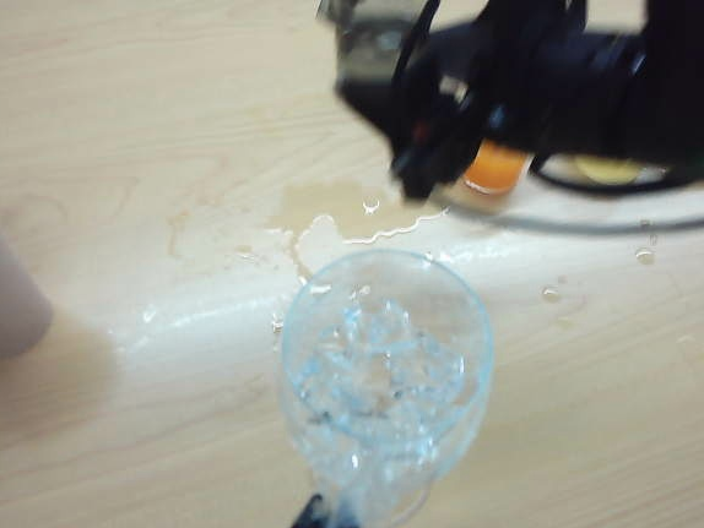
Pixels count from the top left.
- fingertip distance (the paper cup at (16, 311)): 33.1 cm
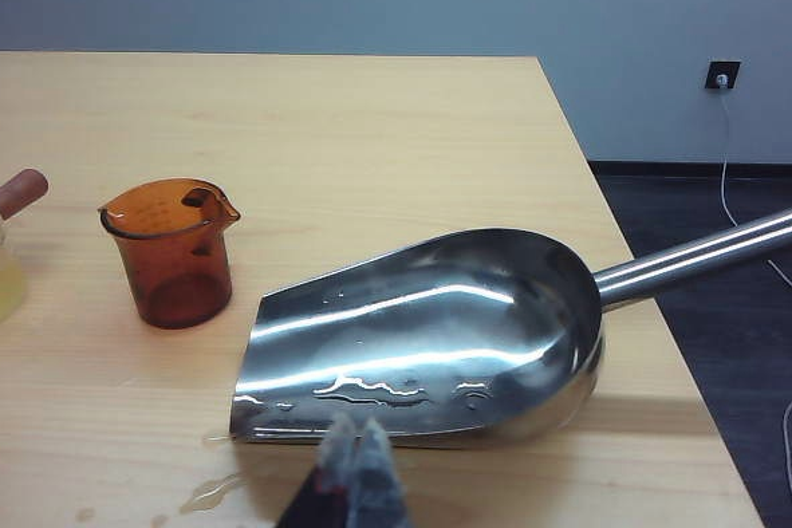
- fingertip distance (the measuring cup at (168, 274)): 23.8 cm
